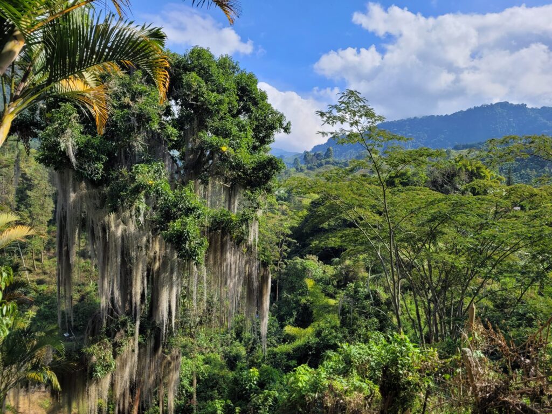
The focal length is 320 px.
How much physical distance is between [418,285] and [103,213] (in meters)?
9.96

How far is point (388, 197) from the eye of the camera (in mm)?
8188

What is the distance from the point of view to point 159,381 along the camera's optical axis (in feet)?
23.2

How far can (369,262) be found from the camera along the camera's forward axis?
531 inches

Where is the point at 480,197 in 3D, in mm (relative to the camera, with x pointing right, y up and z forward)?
(4547, 210, 7039)

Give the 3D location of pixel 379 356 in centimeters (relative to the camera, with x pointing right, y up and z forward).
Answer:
(130, -187, 395)

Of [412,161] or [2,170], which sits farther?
[2,170]

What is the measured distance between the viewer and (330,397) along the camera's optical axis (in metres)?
4.03

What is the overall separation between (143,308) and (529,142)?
27.8 ft

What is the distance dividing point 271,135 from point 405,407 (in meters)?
6.23

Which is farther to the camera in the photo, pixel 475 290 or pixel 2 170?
pixel 2 170

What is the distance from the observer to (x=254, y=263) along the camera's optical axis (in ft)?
23.3

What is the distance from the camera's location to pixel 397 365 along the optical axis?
369cm

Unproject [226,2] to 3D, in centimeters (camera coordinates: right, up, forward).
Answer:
(-50, 206, 318)

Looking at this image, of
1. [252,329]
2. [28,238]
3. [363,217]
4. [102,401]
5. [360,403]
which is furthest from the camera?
[28,238]

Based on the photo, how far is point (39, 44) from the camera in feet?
8.69

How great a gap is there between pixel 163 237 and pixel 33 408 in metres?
11.5

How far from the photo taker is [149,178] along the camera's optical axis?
5.20 metres

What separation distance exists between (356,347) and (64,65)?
189 inches

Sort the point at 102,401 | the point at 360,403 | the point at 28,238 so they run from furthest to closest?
the point at 28,238, the point at 102,401, the point at 360,403

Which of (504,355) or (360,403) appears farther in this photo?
(360,403)

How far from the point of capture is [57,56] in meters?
2.49

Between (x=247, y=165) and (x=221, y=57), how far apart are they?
2.94 metres
